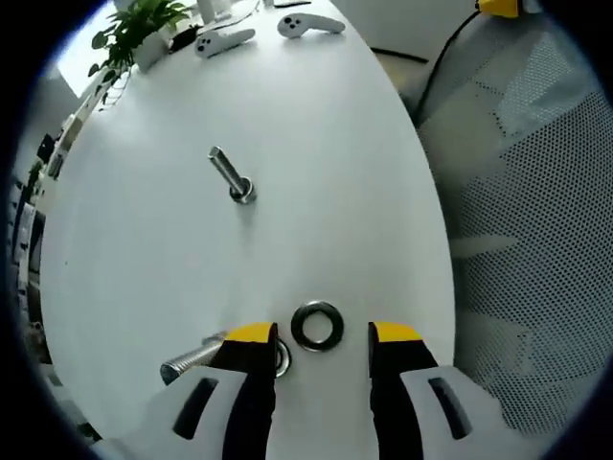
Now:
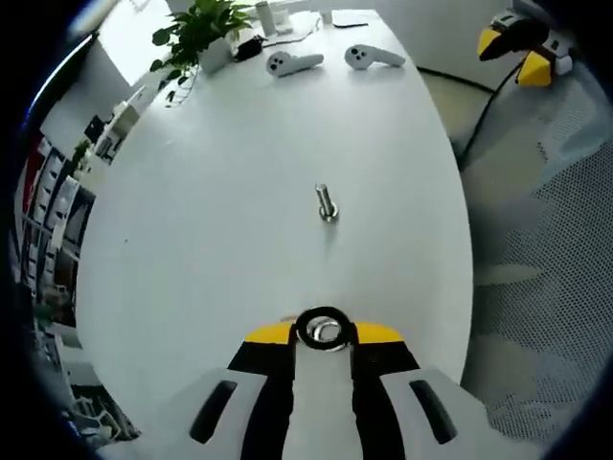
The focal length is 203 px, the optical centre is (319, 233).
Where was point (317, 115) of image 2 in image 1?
[242, 87]
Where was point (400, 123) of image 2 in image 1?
[338, 82]
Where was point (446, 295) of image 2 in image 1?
[417, 281]
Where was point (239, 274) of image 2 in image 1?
[159, 283]
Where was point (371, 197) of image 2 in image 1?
[300, 166]
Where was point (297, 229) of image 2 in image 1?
[212, 218]
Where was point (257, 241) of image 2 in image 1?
[171, 240]
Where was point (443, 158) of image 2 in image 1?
[393, 114]
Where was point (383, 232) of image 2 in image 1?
[319, 207]
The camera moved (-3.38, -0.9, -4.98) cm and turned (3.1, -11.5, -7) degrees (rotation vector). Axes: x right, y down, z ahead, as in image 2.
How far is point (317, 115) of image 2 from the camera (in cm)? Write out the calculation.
In image 1: (242, 87)
Lens distortion: too large to triangulate
Depth by eye ≈ 28.6 cm
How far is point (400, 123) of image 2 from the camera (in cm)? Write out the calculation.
In image 1: (338, 82)
Lens distortion: too large to triangulate
Depth by eye ≈ 25.6 cm
